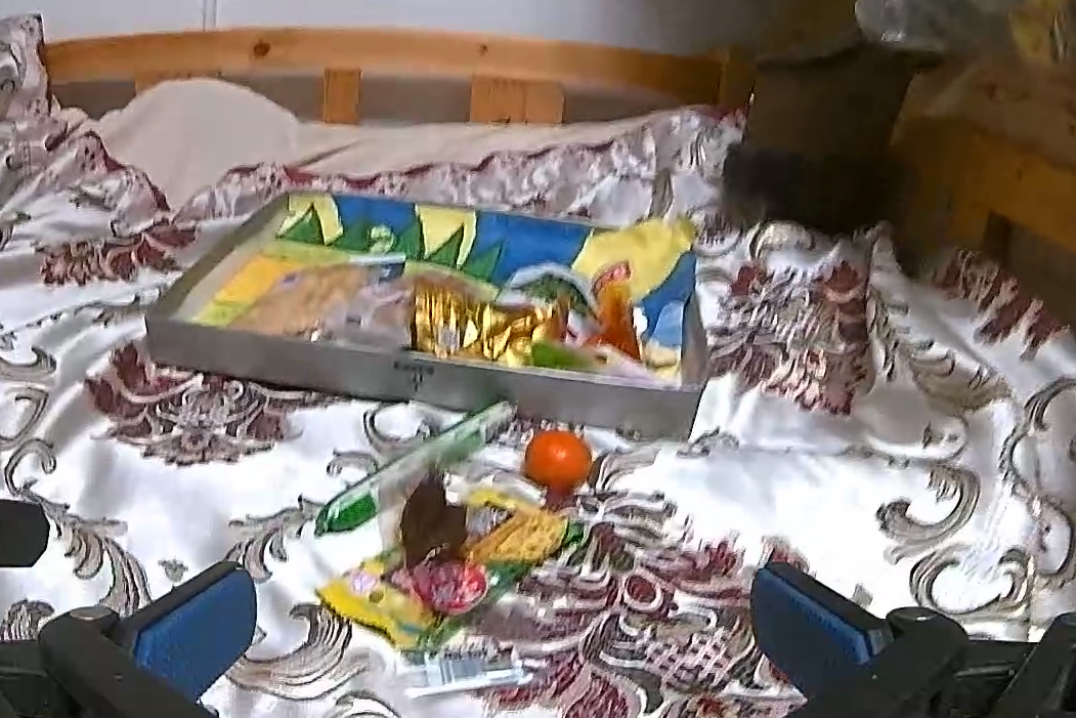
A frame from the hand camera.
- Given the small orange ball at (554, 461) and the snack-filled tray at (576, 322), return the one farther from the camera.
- the snack-filled tray
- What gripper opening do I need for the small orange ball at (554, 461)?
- Best guess: 3.4 cm.
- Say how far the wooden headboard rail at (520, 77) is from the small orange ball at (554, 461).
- Just about 69.9 cm.
